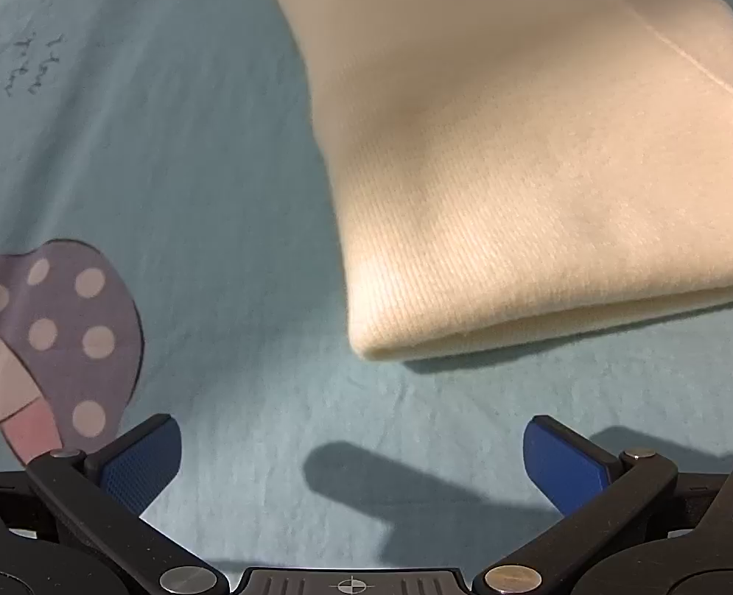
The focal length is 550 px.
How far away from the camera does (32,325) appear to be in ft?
0.737

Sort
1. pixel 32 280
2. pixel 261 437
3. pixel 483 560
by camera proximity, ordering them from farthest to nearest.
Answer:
pixel 32 280, pixel 261 437, pixel 483 560

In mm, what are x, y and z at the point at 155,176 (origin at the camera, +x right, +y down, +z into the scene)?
(-101, -58, 246)

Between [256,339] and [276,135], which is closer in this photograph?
[256,339]

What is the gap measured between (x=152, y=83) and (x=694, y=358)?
0.302 metres

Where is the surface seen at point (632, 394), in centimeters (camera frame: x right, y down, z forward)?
(10.2, 3.7, 19.1)

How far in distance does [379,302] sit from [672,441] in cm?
12.5

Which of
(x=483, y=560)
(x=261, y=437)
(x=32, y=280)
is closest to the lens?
(x=483, y=560)

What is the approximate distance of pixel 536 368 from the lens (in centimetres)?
19.8

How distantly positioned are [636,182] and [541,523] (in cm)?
12.8

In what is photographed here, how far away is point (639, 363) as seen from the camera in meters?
0.195

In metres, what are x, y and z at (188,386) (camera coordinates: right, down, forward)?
(-0.068, 0.035, 0.203)

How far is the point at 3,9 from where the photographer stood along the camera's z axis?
35.9cm

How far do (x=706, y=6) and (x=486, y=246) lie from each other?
20.3 centimetres

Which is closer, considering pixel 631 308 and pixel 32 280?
pixel 631 308

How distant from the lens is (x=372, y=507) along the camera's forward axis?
0.181m

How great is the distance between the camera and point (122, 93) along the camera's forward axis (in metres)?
0.282

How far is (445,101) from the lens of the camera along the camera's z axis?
201 mm

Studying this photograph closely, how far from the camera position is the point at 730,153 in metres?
0.183

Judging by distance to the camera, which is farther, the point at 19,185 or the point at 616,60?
the point at 19,185

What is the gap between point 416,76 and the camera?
20.7 centimetres

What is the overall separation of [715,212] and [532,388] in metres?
0.098

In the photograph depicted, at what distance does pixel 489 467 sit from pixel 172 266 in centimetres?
15.1
